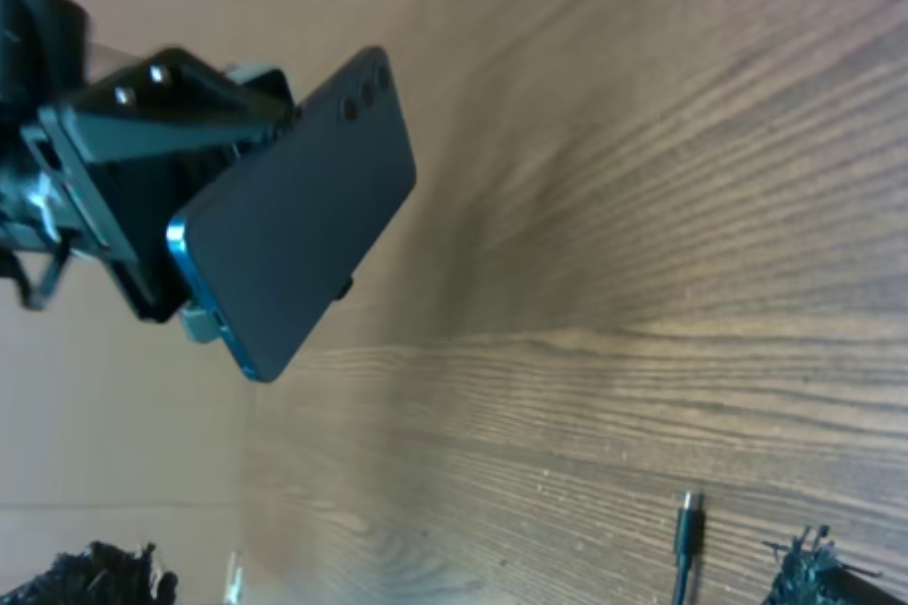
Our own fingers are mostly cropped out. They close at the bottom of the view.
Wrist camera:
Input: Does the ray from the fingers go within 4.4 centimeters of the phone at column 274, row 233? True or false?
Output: false
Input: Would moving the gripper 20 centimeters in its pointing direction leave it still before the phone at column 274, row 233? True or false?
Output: false
